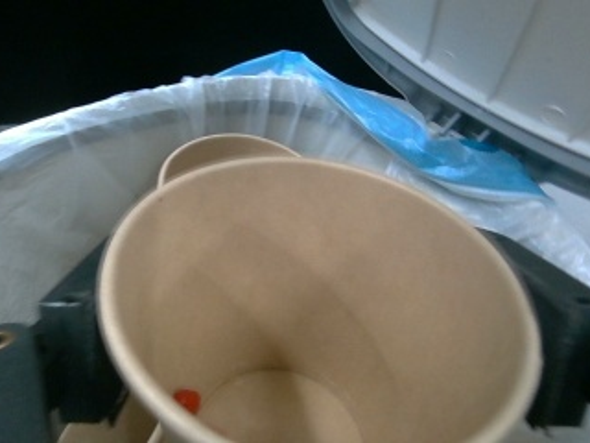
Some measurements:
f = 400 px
From the camera, how far is the point at (284, 28) in centimeters? Answer in a sentence.
The depth is 71.6cm.

Camera distance of the point at (192, 37) in centimeters? Answer in a sentence.
The depth is 69.3cm.

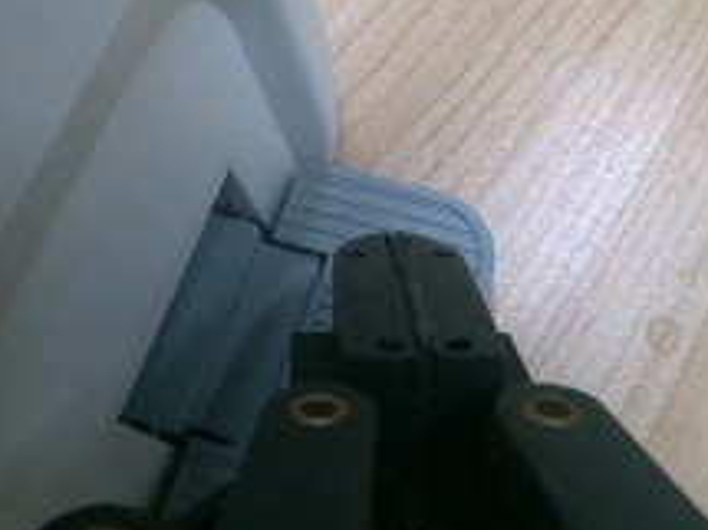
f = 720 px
From the camera, how far is the point at (541, 429) in centimeters? Answer in a sentence.
The depth is 6.7cm.

Camera distance of the point at (508, 215) in centimeters? Answer in a sentence.
The depth is 12.6cm.

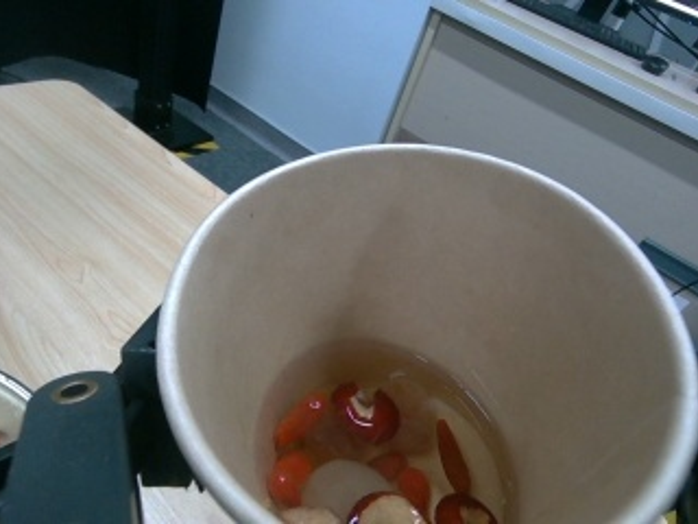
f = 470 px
From the camera, how far is the point at (635, 276) in centimeters? Answer in a sentence.
The depth is 7.7cm.

Camera distance of the paper cup at (432, 328) in centimeters? Answer in a sentence.
The depth is 13.5cm.

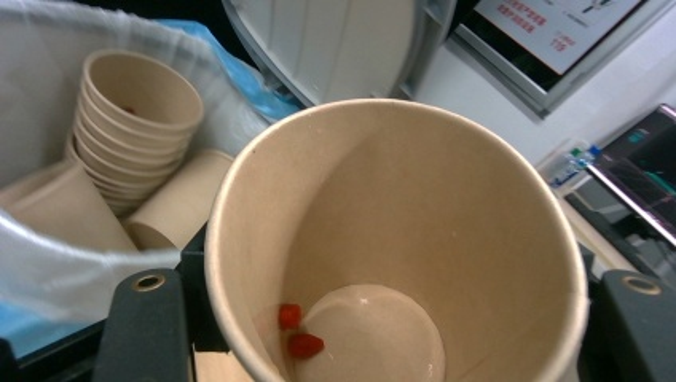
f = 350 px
From the camera, how far is the stacked cups at (136, 126) in centimeters? Answer in a sentence.
The depth is 21.3cm.

Camera distance of the point at (660, 120) in centimeters? Answer in a sentence.
The depth is 136.8cm.

